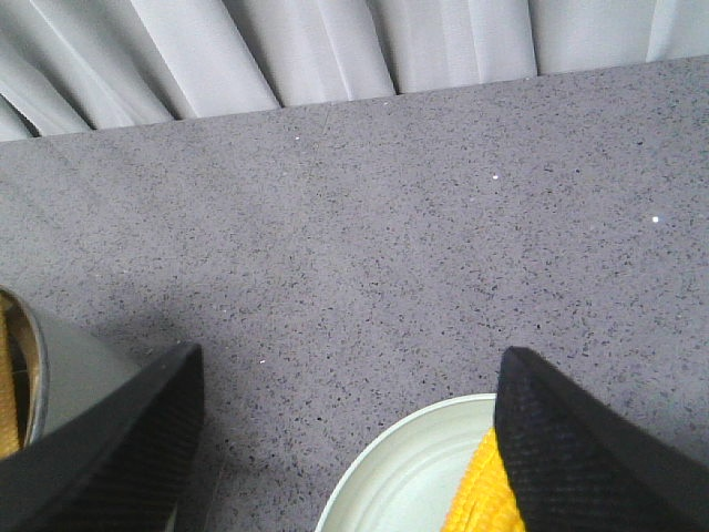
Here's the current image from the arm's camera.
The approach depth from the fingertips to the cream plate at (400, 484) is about 139 millimeters.
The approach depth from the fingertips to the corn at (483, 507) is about 94 millimeters.
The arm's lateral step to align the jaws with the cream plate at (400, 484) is 27 millimeters right.
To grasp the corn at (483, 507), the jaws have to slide right.
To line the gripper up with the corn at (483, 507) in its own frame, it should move 61 millimeters right and 131 millimeters down.
